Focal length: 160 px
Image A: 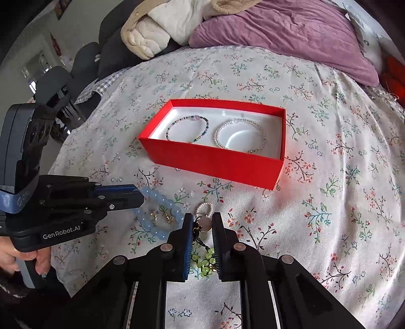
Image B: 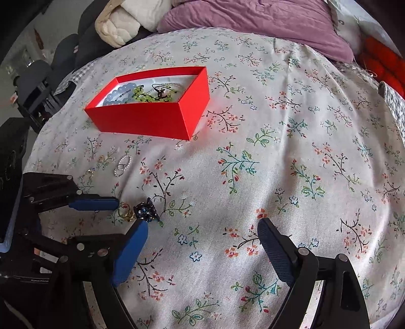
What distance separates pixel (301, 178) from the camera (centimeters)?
13.9 cm

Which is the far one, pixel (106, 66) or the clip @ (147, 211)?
pixel (106, 66)

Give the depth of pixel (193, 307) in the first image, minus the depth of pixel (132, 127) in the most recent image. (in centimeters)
-7.2 cm

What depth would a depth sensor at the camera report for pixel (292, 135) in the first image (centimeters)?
20.9 cm

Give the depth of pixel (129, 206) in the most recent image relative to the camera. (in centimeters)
15.1 cm

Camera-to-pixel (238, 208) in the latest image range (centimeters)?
13.7 cm

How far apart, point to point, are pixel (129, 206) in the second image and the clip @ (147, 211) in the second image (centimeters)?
3.2 cm

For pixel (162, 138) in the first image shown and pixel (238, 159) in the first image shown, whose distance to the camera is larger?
pixel (162, 138) in the first image shown

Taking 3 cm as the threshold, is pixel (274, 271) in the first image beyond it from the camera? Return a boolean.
true

